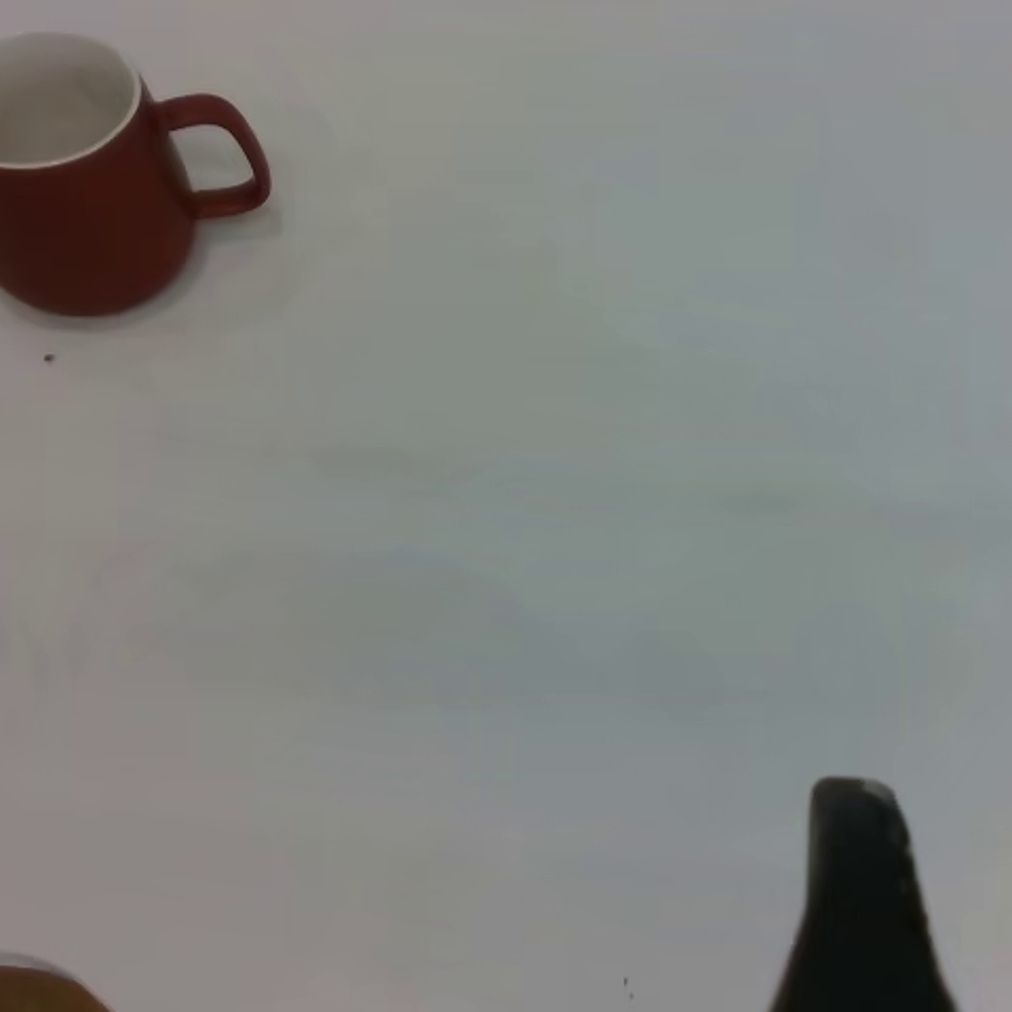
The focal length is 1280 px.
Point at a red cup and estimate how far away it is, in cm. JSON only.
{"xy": [93, 209], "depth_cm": 50.4}
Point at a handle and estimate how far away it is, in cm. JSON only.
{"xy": [190, 110], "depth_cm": 53.4}
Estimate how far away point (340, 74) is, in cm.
64.5
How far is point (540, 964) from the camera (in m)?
0.438
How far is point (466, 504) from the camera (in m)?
0.526
